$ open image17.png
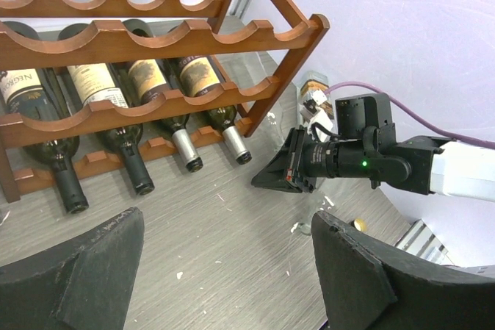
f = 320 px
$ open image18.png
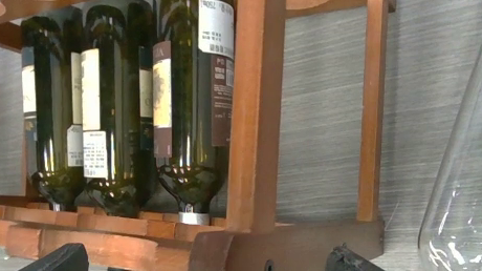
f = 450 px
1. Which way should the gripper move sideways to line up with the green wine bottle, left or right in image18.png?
Left.
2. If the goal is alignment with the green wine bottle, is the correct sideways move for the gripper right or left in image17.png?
Left.
